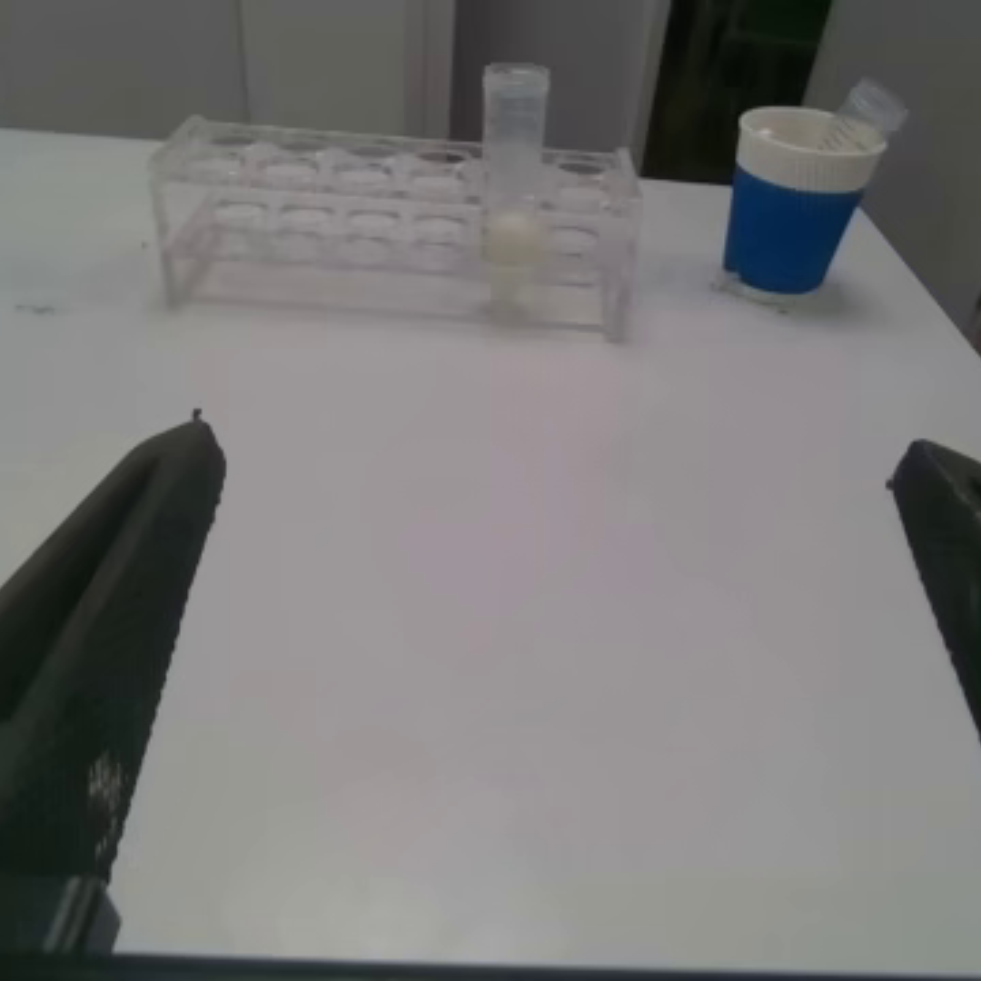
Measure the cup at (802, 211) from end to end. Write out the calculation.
Real size ≈ 10.3 cm
Edges: (792, 296), (815, 110)
Size in pixels = √((815 − 792)² + (296 − 110)²) = 187 px
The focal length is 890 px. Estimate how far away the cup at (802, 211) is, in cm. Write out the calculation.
Depth = focal length × real size / size in pixels = 890 × 10.3 / 187 = 49.0 cm
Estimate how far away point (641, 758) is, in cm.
26.4
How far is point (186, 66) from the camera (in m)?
1.29
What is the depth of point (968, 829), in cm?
25.2
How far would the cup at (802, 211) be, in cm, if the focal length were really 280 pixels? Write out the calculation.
Depth = focal length × real size / size in pixels = 280 × 10.3 / 187 = 15.4 cm
